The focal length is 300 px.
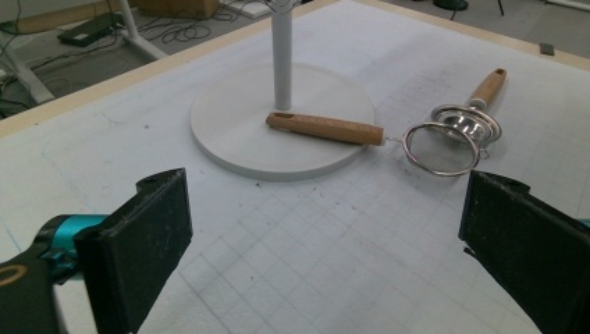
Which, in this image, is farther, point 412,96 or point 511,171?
point 412,96

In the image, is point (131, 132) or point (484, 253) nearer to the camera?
point (484, 253)

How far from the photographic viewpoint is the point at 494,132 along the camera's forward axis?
1.050 ft

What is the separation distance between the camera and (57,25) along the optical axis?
1.86m

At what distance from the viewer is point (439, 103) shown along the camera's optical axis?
15.02 inches

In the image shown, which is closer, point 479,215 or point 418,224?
point 479,215

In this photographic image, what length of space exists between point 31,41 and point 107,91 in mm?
2023

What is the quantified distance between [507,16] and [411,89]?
2.54m

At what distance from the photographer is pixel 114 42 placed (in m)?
1.80

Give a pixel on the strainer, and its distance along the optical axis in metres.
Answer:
(439, 149), 0.321 metres

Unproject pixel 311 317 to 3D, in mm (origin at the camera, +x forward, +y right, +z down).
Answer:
(202, 11, 102)

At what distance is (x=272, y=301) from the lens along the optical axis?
209 mm

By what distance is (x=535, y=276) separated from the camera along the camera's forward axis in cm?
6.7

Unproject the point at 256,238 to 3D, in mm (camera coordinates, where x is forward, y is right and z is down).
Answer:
(243, -31, 58)

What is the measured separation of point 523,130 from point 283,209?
30.1 cm

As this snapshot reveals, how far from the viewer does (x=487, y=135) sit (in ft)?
1.04

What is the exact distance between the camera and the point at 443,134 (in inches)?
13.34

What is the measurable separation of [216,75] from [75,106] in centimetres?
17.4
